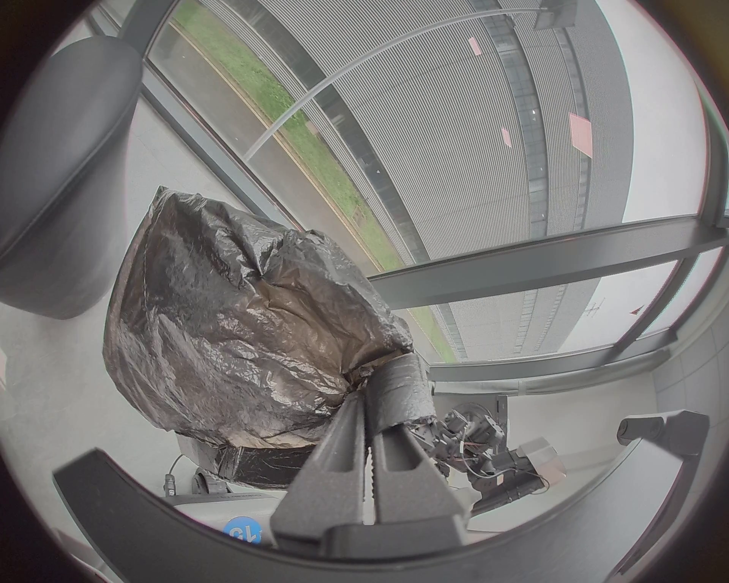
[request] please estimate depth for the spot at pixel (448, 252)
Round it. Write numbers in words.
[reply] Twenty-eight inches
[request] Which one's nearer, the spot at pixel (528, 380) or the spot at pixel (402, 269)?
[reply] The spot at pixel (402, 269)
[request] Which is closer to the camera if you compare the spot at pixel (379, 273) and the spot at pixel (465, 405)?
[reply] The spot at pixel (379, 273)
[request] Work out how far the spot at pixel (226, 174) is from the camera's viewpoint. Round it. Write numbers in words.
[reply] Twenty inches
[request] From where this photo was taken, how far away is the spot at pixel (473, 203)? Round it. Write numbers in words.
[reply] Twenty-one inches
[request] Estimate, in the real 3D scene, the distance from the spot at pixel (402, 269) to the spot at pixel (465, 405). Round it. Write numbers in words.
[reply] Sixty-five inches
